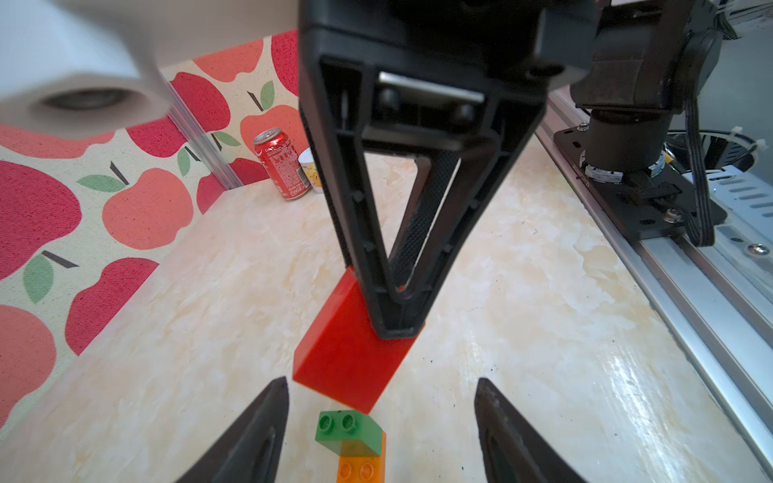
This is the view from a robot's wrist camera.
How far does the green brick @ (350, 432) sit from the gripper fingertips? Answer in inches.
3.5 in

